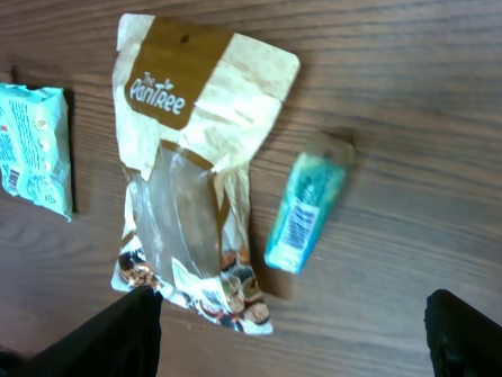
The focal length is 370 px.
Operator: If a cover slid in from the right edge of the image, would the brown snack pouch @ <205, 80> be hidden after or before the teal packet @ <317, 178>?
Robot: after
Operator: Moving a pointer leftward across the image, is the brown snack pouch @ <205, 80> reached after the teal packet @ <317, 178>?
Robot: yes
